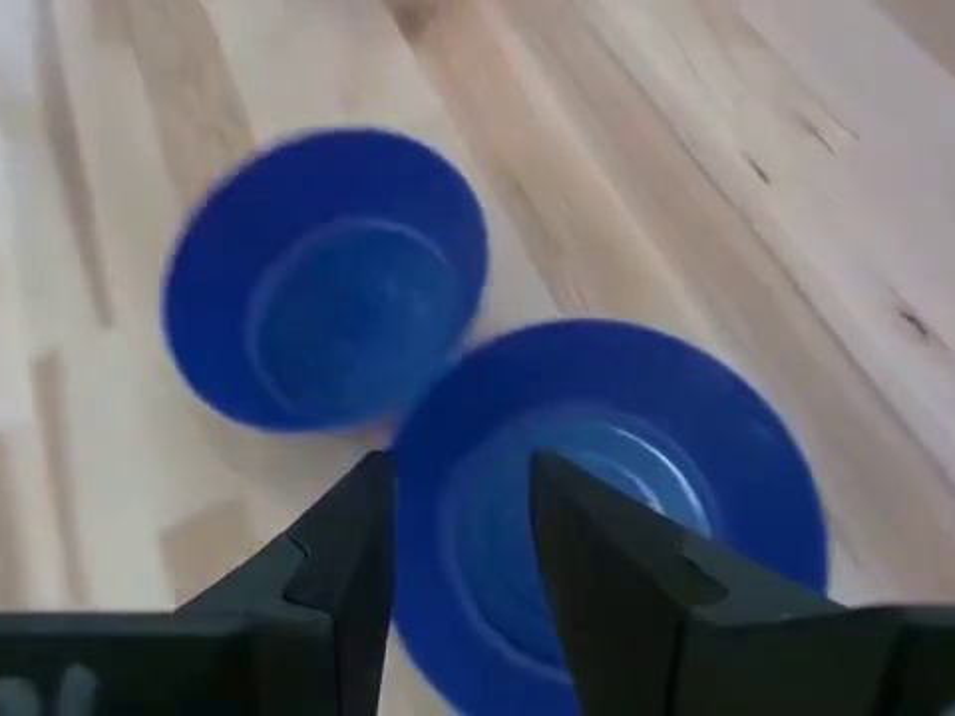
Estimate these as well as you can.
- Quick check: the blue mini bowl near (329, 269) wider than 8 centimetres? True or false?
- true
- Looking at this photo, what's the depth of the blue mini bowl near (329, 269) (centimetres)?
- 27.3 centimetres
